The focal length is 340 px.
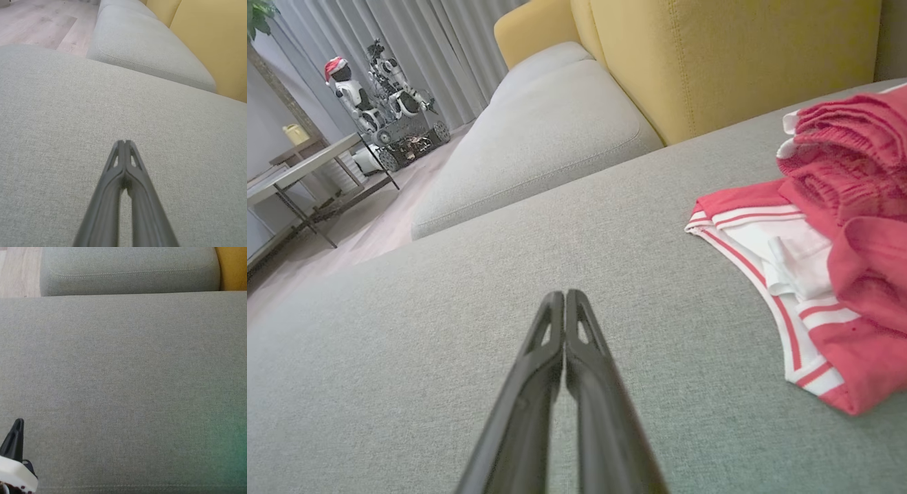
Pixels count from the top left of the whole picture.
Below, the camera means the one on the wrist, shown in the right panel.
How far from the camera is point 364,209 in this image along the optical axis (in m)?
2.45

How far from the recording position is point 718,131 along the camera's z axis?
1.463 feet

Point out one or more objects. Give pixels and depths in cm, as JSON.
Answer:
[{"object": "low table", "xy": [306, 171], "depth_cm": 187.7}]

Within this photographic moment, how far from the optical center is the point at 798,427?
0.16m

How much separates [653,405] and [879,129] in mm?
182

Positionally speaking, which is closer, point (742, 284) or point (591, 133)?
point (742, 284)

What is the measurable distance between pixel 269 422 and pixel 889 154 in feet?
1.66

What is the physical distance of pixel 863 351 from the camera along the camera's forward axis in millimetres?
158

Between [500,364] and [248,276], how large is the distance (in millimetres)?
3054

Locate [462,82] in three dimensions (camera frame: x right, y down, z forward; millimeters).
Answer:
(-1166, -1670, 3510)

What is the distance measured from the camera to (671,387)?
0.19 m

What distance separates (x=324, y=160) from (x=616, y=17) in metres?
1.93

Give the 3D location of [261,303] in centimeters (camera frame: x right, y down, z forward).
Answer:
(-173.4, 30.2, 172.2)

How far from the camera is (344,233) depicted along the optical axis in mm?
2146

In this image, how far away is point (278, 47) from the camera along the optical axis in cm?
305.6

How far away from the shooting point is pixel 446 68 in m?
3.43

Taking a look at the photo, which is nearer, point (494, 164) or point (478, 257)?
point (478, 257)

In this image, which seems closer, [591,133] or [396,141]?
[591,133]
